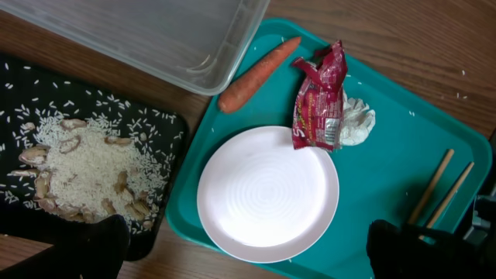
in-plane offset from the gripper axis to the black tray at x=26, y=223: 263 mm to the left and 147 mm down.
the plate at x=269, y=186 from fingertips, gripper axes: 28 mm to the right, 131 mm down and 204 mm forward.
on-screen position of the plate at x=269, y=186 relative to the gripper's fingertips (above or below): Above.
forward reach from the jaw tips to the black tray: 150 mm.
